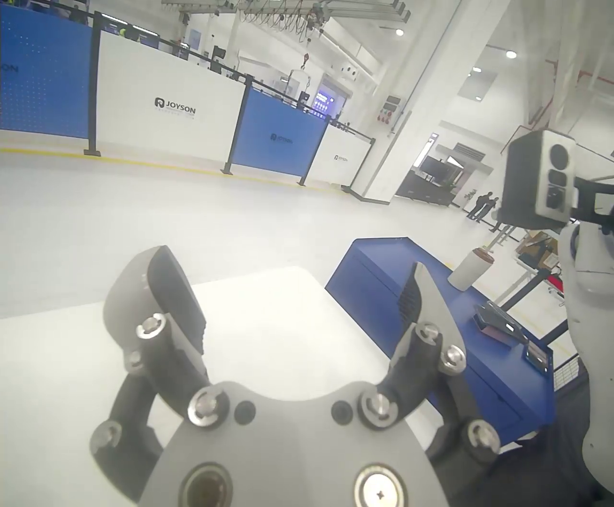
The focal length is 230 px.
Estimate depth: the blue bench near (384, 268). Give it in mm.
709 mm
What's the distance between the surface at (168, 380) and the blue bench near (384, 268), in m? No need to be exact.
0.71 m
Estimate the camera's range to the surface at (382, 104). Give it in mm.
4075 mm
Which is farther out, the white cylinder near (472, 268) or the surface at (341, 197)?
the surface at (341, 197)
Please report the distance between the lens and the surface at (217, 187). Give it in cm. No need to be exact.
268 cm
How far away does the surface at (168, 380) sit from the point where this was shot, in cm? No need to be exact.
7 cm
